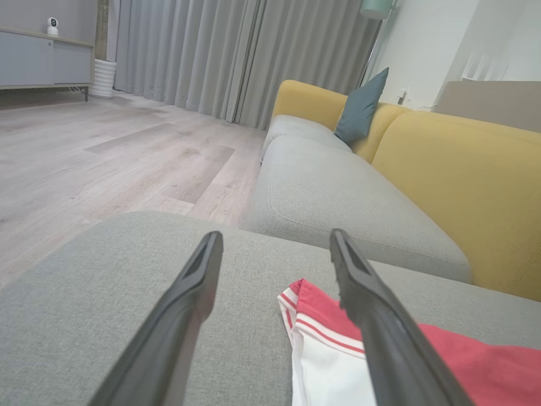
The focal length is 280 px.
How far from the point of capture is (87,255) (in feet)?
1.050

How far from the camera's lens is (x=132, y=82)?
11.667 feet

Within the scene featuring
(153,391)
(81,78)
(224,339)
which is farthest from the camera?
(81,78)

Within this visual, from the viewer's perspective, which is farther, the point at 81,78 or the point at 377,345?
the point at 81,78

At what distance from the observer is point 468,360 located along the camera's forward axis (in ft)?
0.816

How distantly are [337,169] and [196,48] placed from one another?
3.130 m

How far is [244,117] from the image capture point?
3.668m

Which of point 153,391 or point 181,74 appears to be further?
point 181,74

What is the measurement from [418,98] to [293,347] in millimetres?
2144

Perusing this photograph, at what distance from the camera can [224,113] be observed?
363.4 cm

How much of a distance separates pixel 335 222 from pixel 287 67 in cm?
329.0

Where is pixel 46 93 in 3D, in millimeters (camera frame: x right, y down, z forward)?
(-2021, -987, 2478)

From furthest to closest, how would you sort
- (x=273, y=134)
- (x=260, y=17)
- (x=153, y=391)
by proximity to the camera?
(x=260, y=17) → (x=273, y=134) → (x=153, y=391)

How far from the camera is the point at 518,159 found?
2.239 ft

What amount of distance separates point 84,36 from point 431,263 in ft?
11.719

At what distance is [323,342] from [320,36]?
12.350 ft

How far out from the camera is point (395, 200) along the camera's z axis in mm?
876

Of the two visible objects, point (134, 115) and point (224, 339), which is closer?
point (224, 339)

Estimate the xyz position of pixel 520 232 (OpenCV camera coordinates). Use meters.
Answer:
(0.583, 0.068, 0.612)

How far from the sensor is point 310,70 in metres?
3.455

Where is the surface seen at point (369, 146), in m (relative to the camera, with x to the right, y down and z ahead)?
(0.612, -0.345, 1.702)

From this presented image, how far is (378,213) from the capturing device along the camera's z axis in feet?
2.338

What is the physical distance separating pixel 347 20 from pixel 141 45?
2.483 metres
